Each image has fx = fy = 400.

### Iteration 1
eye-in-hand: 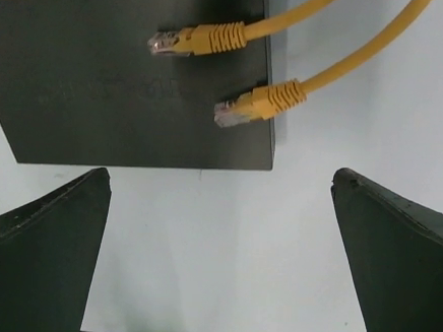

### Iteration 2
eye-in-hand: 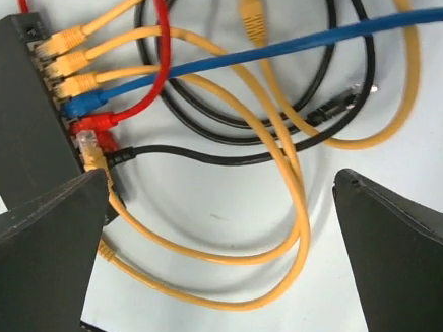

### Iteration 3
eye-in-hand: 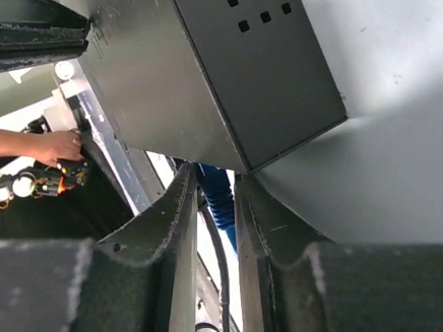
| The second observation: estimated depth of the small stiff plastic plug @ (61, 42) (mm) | 264 |
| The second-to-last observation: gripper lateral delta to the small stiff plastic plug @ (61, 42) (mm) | 105 to the left |
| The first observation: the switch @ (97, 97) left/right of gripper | left |
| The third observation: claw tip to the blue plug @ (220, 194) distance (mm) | 17 |
